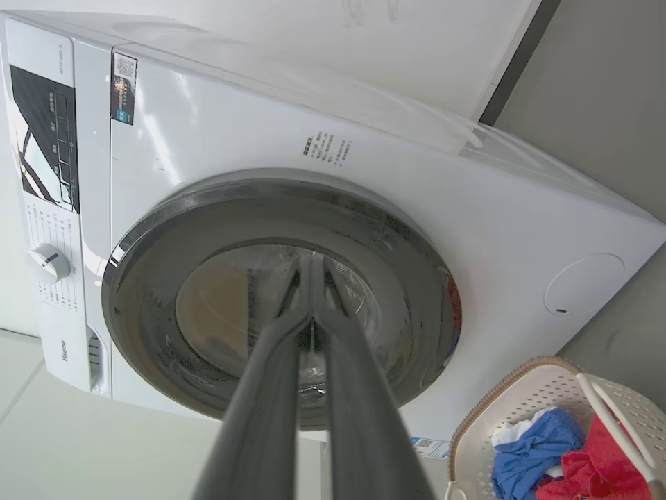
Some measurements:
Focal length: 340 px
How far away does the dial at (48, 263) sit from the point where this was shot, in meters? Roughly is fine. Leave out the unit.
0.43
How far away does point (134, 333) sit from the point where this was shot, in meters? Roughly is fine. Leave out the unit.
0.46
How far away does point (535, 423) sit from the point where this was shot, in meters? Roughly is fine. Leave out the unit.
0.51
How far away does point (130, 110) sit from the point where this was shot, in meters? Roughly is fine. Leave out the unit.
0.33
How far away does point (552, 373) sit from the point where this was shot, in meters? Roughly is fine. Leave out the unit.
0.48
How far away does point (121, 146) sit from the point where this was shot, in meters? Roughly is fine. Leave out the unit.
0.35
